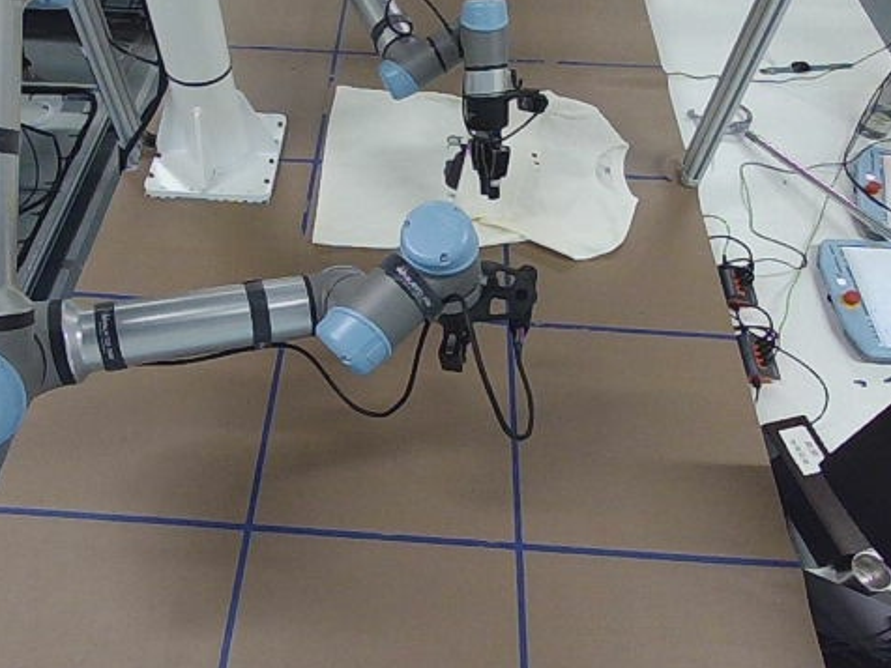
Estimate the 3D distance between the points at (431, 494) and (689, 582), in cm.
38.4
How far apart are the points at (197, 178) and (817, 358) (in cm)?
126.9
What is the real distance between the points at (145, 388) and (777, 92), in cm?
172.5
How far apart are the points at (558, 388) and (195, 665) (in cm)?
69.2
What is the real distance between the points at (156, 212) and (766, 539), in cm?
121.9
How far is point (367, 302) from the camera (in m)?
0.694
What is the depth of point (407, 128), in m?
1.550
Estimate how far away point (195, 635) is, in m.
0.938
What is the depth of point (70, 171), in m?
2.526
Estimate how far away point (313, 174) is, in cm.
145.7
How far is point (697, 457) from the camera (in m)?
1.092
